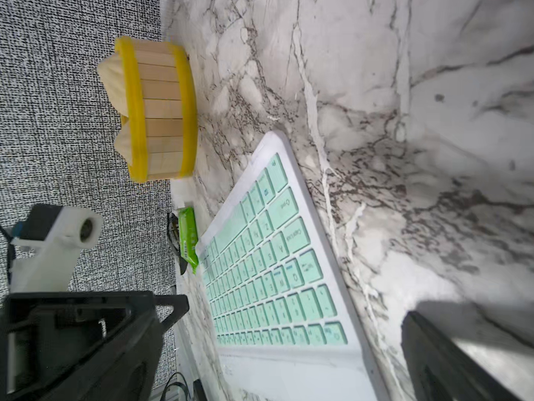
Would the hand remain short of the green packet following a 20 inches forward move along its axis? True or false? false
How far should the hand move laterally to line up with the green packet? 4.9 inches to the left
